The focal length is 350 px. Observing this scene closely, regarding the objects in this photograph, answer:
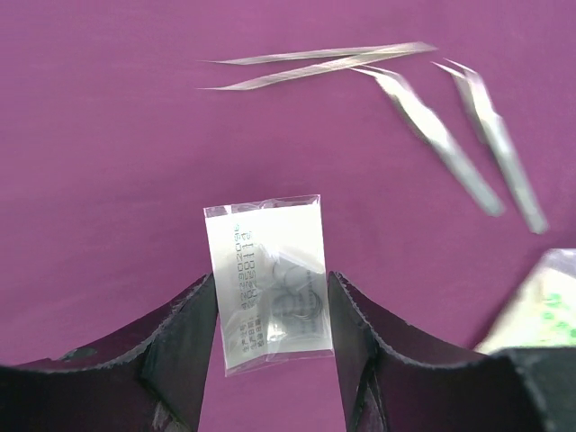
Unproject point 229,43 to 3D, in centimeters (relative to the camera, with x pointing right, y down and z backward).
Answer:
(-3.3, -8.9, -17.8)

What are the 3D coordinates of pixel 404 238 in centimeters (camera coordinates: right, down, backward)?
(6.5, 1.1, -20.6)

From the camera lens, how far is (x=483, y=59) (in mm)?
194

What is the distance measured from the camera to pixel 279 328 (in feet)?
0.475

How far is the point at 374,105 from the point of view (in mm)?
191

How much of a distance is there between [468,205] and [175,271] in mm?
173

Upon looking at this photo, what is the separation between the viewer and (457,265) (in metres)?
0.213

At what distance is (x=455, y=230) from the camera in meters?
0.209

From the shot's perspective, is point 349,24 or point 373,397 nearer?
point 373,397

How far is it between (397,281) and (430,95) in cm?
10.8

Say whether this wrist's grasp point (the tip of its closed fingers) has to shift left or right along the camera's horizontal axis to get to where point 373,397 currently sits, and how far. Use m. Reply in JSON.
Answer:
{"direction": "right", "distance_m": 0.025}

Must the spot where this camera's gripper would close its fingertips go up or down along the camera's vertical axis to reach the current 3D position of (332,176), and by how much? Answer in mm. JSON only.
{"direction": "up", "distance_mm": 48}

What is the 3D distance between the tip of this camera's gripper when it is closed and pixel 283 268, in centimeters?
1.0

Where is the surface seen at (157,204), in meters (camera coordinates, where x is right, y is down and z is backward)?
(-0.073, -0.008, -0.187)

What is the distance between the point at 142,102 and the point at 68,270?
9.8 centimetres

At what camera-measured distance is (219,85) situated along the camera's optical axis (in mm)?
181

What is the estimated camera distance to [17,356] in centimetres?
19.1

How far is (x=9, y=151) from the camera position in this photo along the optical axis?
0.572ft

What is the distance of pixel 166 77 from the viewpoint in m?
0.177

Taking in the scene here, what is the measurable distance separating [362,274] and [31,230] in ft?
0.596

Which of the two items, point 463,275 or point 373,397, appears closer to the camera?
point 373,397

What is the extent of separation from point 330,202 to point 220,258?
0.083 metres

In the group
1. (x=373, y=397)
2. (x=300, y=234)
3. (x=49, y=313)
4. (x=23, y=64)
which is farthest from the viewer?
(x=49, y=313)

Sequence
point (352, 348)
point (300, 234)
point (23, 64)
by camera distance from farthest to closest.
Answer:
1. point (23, 64)
2. point (300, 234)
3. point (352, 348)

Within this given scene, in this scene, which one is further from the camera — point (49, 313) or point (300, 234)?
point (49, 313)

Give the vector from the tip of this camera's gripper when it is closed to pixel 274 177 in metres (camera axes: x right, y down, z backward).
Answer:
(-0.003, -0.047, -0.043)

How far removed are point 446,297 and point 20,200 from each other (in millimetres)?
245
